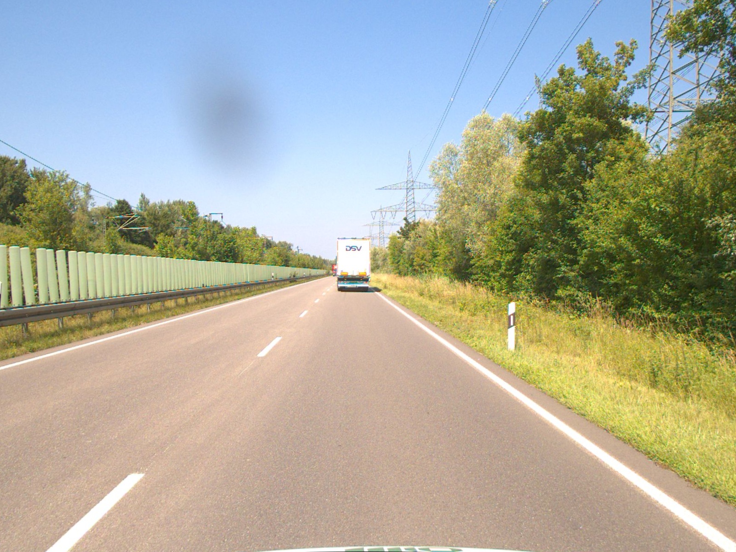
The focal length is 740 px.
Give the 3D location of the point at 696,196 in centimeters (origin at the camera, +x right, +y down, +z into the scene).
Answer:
(761, -176, 1724)

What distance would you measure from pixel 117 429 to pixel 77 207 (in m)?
21.4

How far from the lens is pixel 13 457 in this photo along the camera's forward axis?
621 cm

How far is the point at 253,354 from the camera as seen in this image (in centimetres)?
1392

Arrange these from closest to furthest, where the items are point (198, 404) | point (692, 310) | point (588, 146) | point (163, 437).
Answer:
point (163, 437) < point (198, 404) < point (692, 310) < point (588, 146)

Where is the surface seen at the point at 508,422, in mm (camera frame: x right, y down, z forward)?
(1488, 1476, 7877)

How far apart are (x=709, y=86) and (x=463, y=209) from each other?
30925mm

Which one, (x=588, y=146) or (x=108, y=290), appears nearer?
(x=108, y=290)

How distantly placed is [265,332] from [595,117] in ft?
42.9

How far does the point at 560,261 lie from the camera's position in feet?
82.6

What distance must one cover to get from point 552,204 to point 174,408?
2044 centimetres

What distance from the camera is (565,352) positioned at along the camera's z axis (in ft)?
49.9

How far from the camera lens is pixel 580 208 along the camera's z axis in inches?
969

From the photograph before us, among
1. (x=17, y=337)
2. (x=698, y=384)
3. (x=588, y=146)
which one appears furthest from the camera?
(x=588, y=146)

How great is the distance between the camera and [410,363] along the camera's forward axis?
1271 centimetres

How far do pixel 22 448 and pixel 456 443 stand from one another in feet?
12.6

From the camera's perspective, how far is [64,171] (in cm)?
2611

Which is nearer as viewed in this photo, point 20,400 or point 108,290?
point 20,400

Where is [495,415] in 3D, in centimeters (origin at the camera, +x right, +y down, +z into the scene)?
(140, 146, 819)

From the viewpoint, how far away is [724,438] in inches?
262

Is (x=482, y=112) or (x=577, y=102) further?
(x=482, y=112)

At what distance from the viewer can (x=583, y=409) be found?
8.39 m

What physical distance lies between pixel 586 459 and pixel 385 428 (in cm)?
200
